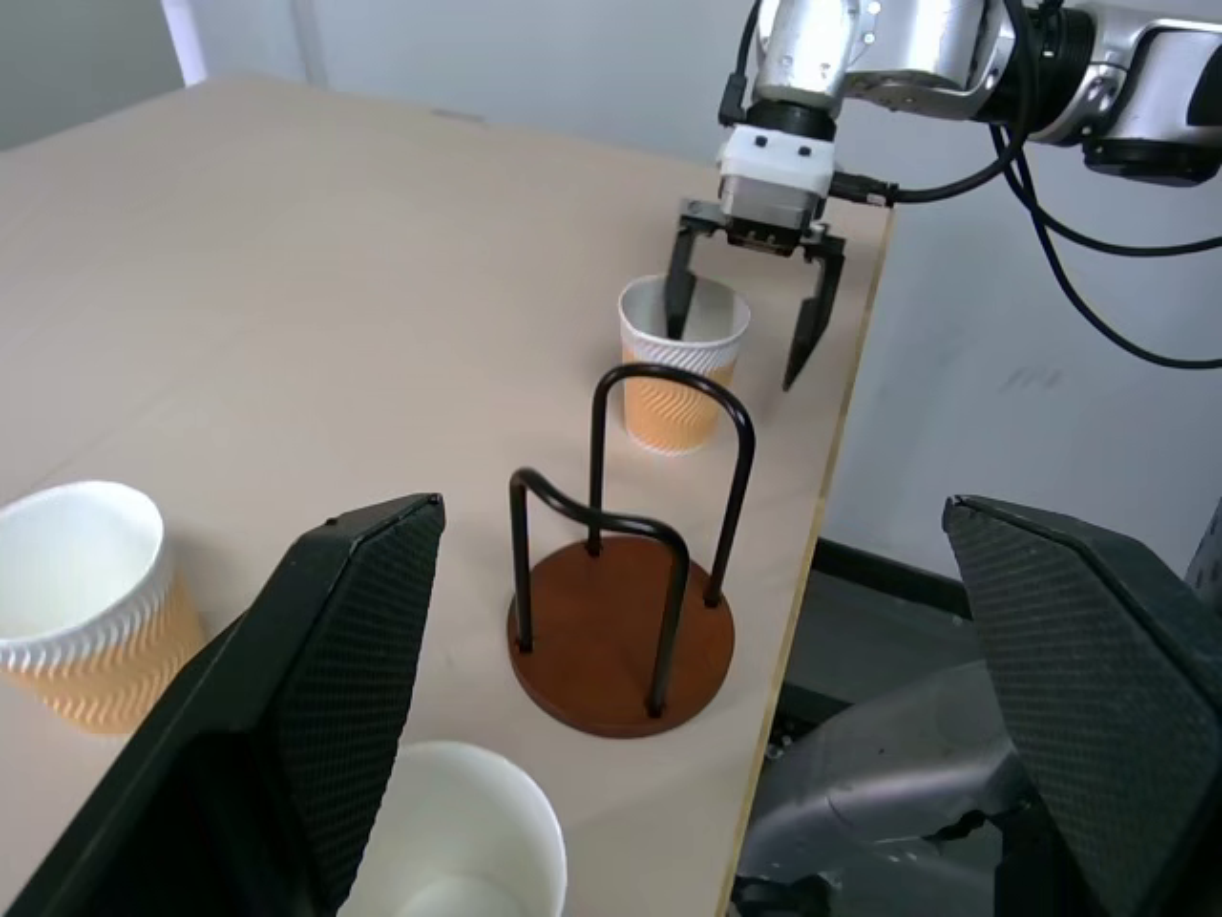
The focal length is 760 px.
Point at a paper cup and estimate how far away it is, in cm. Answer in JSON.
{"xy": [100, 625], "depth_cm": 24.8}
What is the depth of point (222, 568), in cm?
36.7
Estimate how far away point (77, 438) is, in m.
0.43
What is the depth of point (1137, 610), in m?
0.07
